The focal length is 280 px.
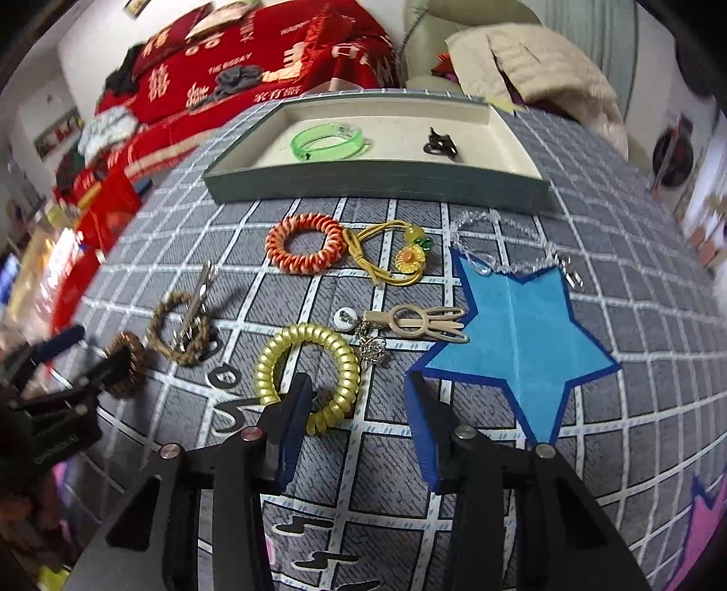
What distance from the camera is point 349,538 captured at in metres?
0.092

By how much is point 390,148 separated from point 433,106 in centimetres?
13.0

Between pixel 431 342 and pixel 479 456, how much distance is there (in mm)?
81

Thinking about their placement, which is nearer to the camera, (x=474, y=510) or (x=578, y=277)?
(x=474, y=510)

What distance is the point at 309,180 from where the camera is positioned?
199mm

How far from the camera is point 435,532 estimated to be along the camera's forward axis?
8.9 centimetres

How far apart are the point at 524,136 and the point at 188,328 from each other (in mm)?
434

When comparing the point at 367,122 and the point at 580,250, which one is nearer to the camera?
the point at 580,250

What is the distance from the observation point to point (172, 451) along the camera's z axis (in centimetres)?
6.0

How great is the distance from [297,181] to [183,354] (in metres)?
0.152

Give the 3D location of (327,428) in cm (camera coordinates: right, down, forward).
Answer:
(-1.3, 5.5, 12.1)

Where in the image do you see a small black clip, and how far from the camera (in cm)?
(439, 143), 23.0 cm

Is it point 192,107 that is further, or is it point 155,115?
point 155,115

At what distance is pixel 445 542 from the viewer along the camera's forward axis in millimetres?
85

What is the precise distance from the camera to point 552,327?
0.441 feet

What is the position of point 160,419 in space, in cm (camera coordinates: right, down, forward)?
(-11.6, 6.5, 12.7)

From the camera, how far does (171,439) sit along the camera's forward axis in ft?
0.395

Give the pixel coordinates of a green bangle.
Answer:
(326, 141)

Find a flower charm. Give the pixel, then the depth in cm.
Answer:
[400, 254], 16.8 cm

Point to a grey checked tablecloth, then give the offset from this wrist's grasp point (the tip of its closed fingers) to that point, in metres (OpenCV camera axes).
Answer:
[318,453], offset (-0.018, 0.029, -0.014)

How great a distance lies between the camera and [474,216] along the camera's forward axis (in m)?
0.187
